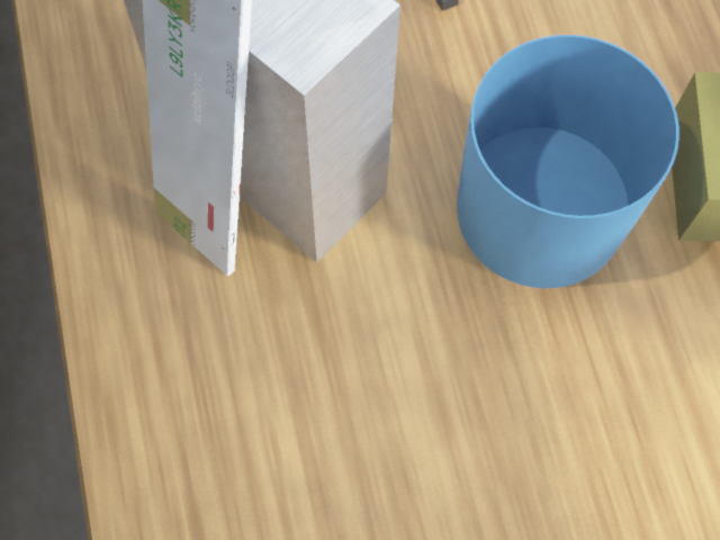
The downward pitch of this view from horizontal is 69 degrees.
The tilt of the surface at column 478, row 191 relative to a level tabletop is 89 degrees.
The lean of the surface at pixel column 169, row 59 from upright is 11 degrees.
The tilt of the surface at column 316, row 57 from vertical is 90 degrees.
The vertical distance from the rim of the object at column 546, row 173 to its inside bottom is 7.2 centimetres.
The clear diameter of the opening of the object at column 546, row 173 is 7.8 centimetres.
